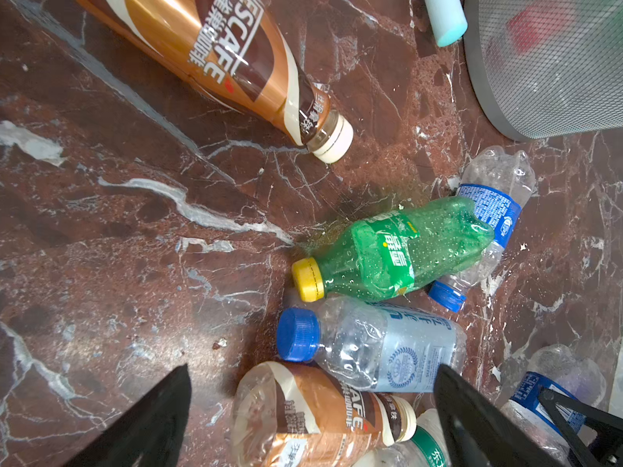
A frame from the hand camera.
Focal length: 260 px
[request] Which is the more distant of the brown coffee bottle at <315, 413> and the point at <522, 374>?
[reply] The point at <522, 374>.
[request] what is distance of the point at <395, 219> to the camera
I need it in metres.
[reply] Roughly 0.195 metres.
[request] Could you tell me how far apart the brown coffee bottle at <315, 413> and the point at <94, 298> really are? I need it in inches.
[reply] Roughly 5.8 inches.
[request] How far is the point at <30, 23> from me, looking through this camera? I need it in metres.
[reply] Roughly 0.137 metres.
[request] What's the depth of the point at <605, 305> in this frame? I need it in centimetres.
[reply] Roughly 47.1 centimetres.
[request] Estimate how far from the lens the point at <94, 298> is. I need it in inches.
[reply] Roughly 6.2 inches.
